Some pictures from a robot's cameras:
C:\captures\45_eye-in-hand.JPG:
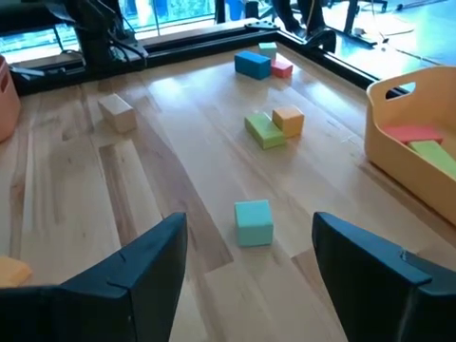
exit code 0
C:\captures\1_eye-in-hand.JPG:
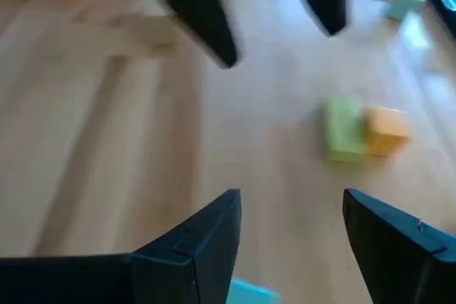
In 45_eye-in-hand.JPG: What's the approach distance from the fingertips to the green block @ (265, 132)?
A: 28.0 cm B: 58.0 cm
A: 28.0 cm
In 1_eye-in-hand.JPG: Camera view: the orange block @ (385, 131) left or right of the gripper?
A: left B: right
B: right
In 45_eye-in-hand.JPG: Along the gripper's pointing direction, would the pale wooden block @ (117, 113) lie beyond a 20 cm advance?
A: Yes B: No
A: Yes
